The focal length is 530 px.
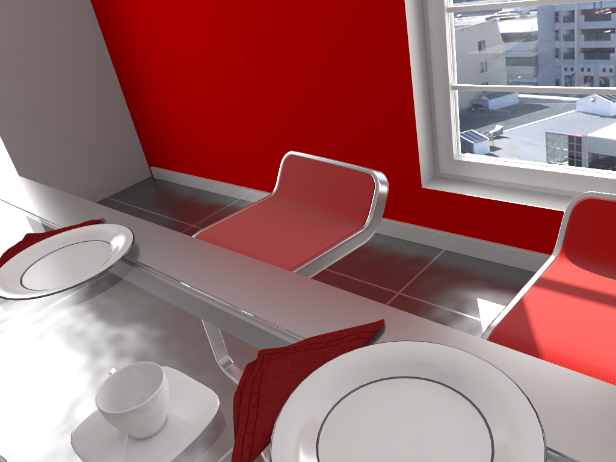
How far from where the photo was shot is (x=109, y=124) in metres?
3.90

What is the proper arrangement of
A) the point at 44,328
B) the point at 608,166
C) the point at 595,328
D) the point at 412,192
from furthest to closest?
the point at 412,192 → the point at 608,166 → the point at 595,328 → the point at 44,328

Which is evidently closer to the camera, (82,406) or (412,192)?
(82,406)

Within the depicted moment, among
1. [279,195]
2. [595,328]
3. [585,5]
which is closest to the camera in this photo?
[595,328]

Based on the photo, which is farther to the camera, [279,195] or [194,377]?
[279,195]

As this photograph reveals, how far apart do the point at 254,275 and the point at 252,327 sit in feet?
0.36

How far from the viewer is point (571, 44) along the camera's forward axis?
1.87 metres

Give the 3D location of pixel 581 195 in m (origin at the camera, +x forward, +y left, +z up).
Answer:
(1.04, -0.53, 0.07)

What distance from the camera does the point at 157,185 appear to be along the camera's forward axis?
4018 millimetres

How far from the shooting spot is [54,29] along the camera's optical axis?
3.50m

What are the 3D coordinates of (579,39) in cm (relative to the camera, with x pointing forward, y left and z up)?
(185, -94, 66)

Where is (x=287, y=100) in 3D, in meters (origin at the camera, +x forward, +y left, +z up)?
(2.79, 0.11, 0.68)

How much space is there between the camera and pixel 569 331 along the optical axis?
2.87 feet

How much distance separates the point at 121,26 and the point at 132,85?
414 millimetres

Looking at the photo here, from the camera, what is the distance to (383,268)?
8.12ft

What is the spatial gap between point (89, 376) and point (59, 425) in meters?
0.07

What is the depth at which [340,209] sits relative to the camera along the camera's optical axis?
139 centimetres

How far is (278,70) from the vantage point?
273cm

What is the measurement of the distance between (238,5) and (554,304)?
7.60ft

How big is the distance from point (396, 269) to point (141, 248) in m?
1.75

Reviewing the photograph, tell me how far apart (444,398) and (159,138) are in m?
3.71

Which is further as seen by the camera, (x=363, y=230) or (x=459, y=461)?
(x=363, y=230)

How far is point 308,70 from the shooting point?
2592mm
